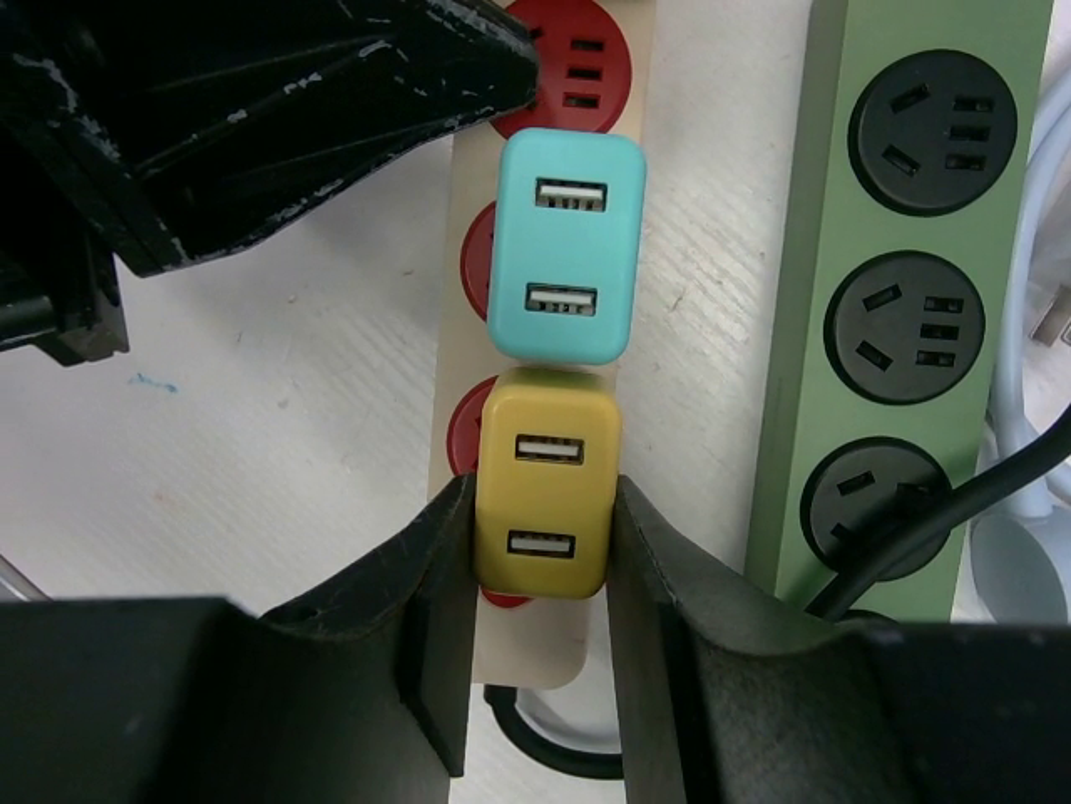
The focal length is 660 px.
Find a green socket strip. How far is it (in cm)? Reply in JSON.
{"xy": [921, 87], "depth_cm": 14.9}
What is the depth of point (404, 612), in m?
0.074
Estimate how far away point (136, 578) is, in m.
0.212
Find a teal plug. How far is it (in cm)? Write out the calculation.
Position in the image: (571, 185)
Opposite edges: (554, 362), (577, 132)
Size in pixels = sqrt((577 - 554)^2 + (362 - 132)^2) = 231 px
True size: about 4.0 cm
Distance from the camera = focal length * true size / size in pixels = 660 * 4.0 / 231 = 11.4 cm
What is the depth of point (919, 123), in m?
0.149
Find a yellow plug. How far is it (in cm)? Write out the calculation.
Position in the image: (553, 422)
Opposite edges: (536, 595), (556, 373)
Size in pixels = sqrt((556 - 536)^2 + (595 - 373)^2) = 223 px
True size: about 4.2 cm
Distance from the camera = focal length * true size / size in pixels = 660 * 4.2 / 223 = 12.4 cm
